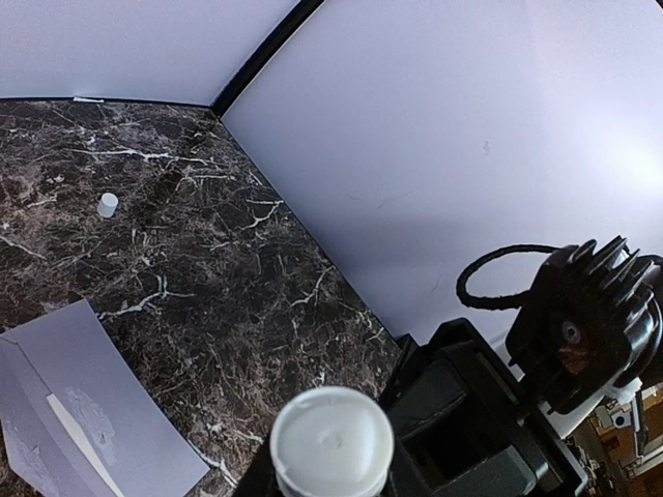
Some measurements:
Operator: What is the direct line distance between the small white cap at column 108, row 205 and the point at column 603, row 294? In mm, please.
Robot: 467 mm
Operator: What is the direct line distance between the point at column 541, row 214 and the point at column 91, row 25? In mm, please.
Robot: 866 mm
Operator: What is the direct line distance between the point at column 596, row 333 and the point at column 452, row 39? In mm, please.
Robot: 717 mm
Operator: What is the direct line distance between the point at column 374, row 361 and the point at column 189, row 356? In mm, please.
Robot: 369 mm
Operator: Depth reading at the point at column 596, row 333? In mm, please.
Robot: 72 mm
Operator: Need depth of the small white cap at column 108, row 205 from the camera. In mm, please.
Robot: 385 mm
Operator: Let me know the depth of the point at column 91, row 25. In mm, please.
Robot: 390 mm
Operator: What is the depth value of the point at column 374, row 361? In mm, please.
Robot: 634 mm
